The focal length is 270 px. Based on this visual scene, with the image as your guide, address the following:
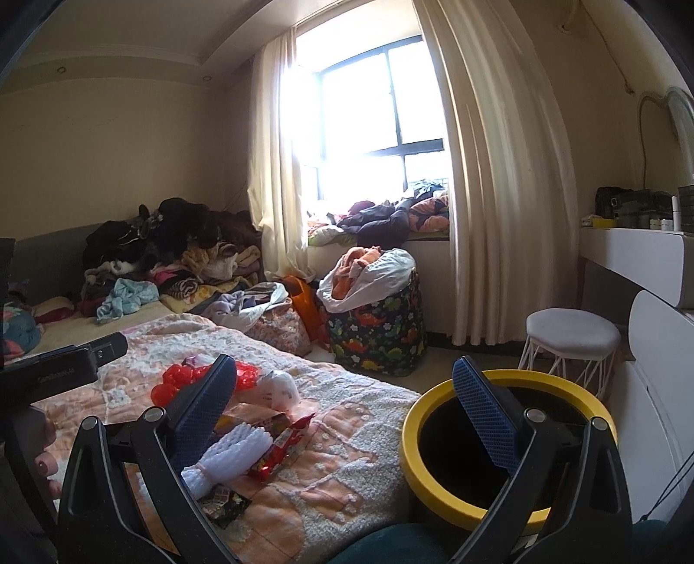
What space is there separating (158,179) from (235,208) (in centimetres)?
85.4

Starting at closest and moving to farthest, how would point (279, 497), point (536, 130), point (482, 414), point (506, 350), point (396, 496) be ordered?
1. point (482, 414)
2. point (279, 497)
3. point (396, 496)
4. point (536, 130)
5. point (506, 350)

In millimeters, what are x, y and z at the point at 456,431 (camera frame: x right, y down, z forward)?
(160, 213, 319)

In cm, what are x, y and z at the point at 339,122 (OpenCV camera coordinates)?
(-5.6, -169.0, 240.1)

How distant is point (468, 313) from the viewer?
1.241m

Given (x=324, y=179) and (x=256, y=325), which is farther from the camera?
(x=324, y=179)

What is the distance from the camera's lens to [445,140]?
1.117 metres

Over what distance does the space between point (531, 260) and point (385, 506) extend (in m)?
1.246

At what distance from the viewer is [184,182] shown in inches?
82.84

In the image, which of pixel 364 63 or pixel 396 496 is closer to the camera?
pixel 396 496

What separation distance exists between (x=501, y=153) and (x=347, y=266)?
0.962m

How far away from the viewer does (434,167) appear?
1968mm

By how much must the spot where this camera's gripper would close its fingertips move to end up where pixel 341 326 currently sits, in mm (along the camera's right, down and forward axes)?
(-19, 172, 1181)

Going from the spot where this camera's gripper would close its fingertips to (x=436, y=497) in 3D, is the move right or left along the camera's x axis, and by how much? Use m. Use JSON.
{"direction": "right", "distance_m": 0.074}

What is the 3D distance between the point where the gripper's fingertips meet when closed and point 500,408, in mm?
77

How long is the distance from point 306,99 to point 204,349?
2843mm

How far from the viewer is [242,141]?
2.168m

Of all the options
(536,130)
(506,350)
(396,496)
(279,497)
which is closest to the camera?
(279,497)

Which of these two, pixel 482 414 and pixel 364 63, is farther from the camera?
pixel 364 63

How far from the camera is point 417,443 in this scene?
240 millimetres

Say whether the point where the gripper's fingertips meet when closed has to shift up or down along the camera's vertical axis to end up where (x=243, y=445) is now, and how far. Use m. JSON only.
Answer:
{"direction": "down", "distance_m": 0.115}

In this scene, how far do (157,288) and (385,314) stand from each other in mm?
1430

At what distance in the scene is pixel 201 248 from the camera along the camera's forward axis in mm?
1592

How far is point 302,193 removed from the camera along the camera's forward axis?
1.797m

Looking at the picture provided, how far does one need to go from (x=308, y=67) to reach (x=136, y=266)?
8.765 ft

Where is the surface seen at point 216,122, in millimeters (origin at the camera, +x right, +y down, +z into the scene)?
(-1395, -1753, 2239)

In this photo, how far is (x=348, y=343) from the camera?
131.0cm
